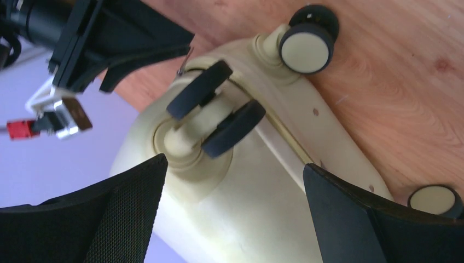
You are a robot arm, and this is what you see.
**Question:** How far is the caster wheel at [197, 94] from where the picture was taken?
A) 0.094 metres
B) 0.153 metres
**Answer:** B) 0.153 metres

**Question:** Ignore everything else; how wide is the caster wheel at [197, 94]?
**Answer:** 0.019 metres

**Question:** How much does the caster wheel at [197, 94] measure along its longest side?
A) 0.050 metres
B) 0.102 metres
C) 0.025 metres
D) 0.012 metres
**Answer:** A) 0.050 metres

